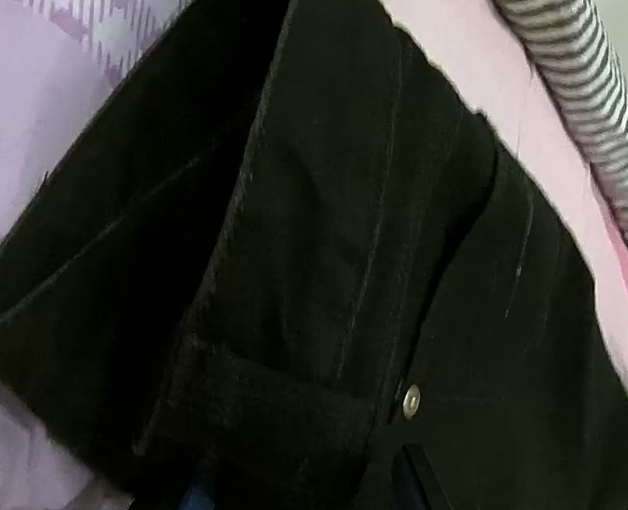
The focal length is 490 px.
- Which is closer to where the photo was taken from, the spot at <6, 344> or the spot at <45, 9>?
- The spot at <6, 344>.
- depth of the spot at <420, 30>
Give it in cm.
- 28.6 cm.
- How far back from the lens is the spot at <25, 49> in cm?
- 12.3 cm.
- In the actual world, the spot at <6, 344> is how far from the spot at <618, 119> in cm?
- 57.2 cm.
